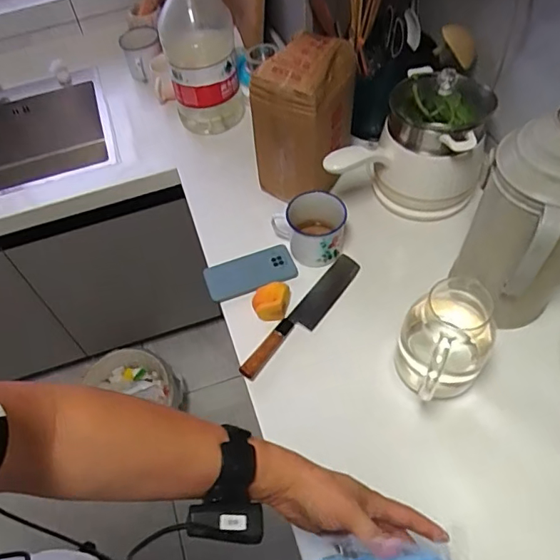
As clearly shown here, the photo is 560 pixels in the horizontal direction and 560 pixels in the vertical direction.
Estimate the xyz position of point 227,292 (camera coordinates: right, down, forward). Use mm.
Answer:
(-99, 24, 939)

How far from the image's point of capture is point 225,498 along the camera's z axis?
49.0 centimetres

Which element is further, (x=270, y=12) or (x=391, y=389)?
(x=270, y=12)

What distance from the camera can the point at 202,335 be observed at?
1.730 metres

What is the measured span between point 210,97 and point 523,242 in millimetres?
729

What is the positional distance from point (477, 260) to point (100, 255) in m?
0.906

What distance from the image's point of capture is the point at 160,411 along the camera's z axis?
0.474 meters

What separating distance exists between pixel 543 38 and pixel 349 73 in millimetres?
314

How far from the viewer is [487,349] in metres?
0.702

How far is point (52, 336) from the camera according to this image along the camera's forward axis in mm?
1378

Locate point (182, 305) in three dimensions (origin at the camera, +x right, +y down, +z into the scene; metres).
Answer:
(-0.295, 0.077, 1.506)

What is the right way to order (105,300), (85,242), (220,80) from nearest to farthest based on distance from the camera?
1. (220,80)
2. (85,242)
3. (105,300)

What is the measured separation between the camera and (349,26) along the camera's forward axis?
3.393ft

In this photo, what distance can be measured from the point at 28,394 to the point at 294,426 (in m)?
0.491

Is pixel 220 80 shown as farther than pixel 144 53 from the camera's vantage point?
No

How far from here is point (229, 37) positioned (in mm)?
1077

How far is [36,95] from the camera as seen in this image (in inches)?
51.54

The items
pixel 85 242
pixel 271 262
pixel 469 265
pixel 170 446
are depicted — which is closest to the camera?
pixel 170 446

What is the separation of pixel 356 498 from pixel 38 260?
1.008 m

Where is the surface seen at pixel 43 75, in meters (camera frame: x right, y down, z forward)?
(-0.627, -0.542, 1.296)

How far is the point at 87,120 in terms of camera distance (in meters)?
1.393

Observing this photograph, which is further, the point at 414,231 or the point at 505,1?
the point at 414,231

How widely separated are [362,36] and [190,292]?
816 millimetres
